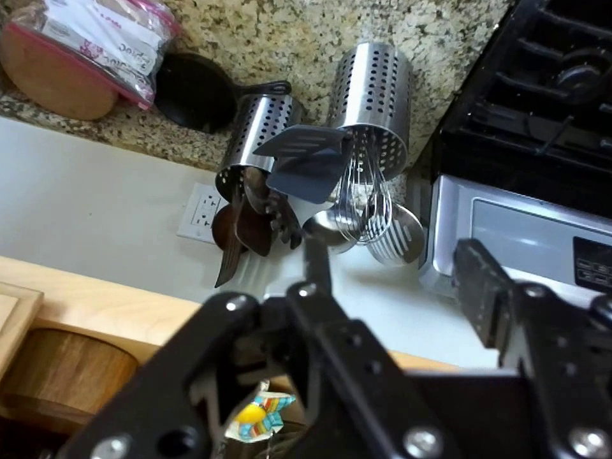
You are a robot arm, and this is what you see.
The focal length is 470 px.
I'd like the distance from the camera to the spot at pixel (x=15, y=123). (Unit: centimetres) Approximately 82.0 centimetres.
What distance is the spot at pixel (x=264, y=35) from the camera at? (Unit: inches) Somewhere near 28.4 inches.
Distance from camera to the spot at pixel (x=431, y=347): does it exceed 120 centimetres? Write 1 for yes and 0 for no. 0
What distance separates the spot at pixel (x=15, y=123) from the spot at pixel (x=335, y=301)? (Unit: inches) Roughly 35.0 inches.
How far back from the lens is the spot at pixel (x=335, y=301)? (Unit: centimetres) Roughly 12.2 centimetres.
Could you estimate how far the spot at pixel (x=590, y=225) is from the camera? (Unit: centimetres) About 73.3 centimetres from the camera.
